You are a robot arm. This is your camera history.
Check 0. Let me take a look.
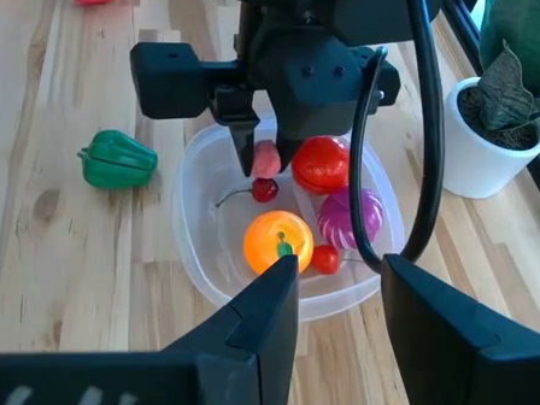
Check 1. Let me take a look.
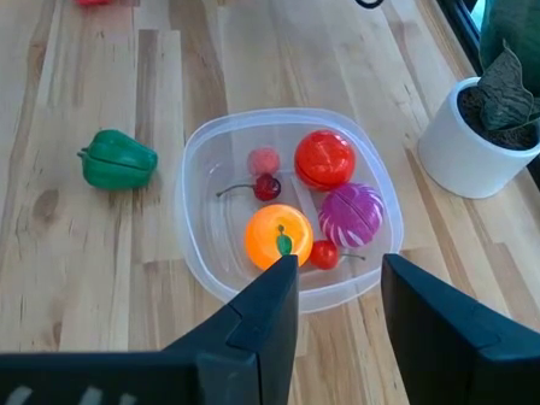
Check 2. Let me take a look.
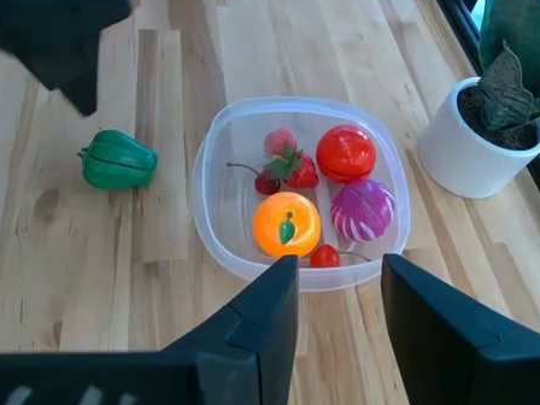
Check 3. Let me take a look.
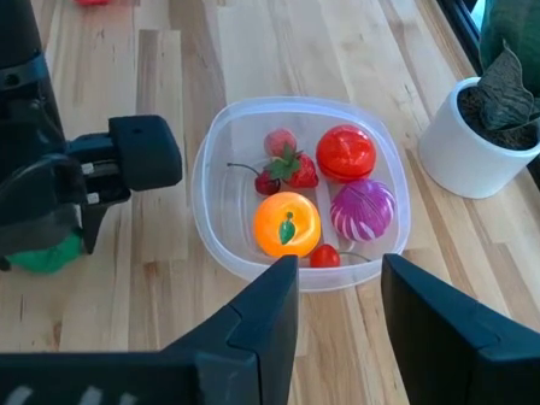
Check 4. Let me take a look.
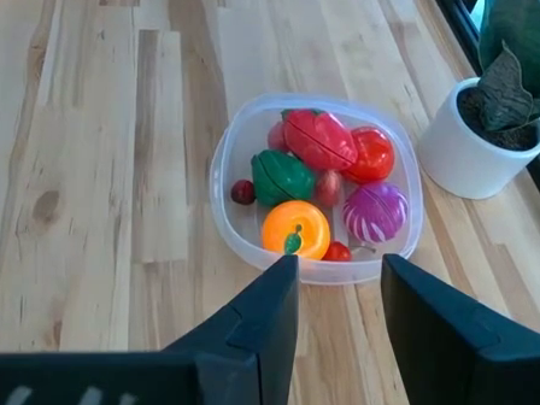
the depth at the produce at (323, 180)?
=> 13.0 inches.
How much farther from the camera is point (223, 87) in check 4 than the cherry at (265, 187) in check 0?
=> 2.9 inches.
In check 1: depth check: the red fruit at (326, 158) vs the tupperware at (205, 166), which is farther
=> The tupperware.
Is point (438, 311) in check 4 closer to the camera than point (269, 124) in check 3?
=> Yep.
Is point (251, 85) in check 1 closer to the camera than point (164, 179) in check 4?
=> Nope.
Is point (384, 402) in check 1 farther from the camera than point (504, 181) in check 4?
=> Nope.
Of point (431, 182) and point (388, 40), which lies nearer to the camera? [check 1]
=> Point (431, 182).
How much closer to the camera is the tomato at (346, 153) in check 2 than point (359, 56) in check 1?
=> 5.4 inches.
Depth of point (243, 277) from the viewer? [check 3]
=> 12.0 inches.
